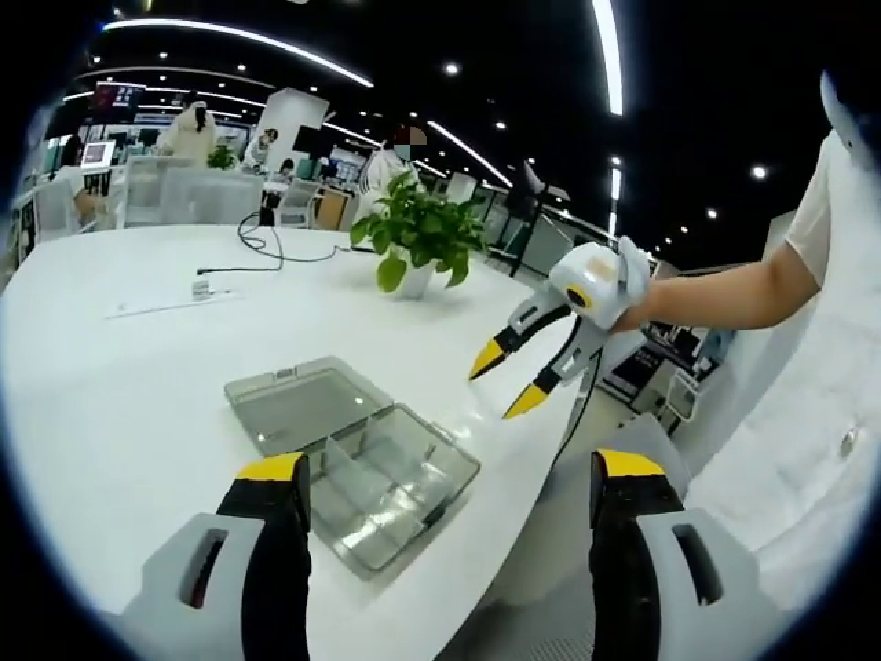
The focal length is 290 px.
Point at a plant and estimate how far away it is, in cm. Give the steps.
Pixel: (423, 226)
Opposite edges: (378, 287), (452, 203)
Size in pixels = √((452 - 378)² + (287 - 203)²) = 112 px
Real size ≈ 27.9 cm
Depth = focal length · real size / size in pixels = 290 · 27.9 / 112 = 72.2 cm
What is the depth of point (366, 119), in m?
4.425
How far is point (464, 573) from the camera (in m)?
0.193
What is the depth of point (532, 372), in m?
0.650
